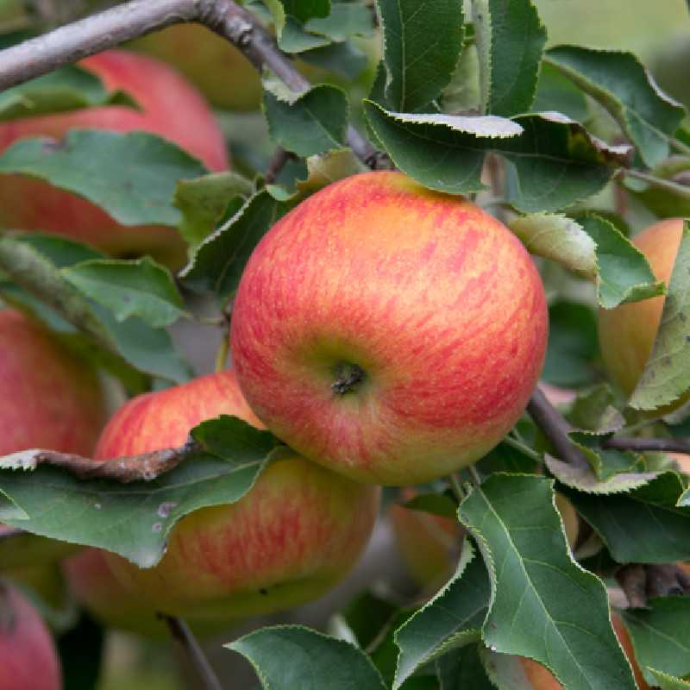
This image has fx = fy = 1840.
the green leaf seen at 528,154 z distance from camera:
48.7 centimetres
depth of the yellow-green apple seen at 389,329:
43.9 centimetres
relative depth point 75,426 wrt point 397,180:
12.8 centimetres
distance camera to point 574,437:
48.6 centimetres
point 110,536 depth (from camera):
47.3 centimetres
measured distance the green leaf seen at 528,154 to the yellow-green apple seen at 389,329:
7.7 centimetres
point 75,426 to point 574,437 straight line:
18.3 centimetres
